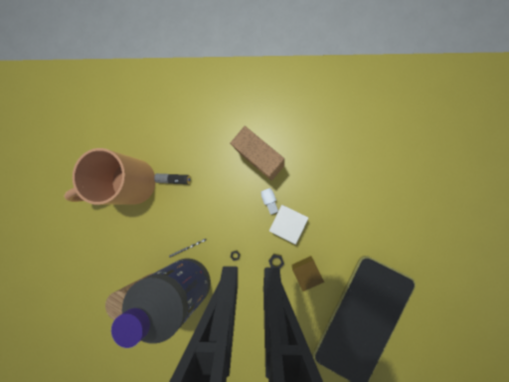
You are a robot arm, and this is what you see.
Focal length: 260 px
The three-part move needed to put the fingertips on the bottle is 93 millimeters to the left, 144 millimeters down and 123 millimeters forward.
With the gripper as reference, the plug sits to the right.
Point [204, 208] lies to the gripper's left.
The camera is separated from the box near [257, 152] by 313 millimeters.
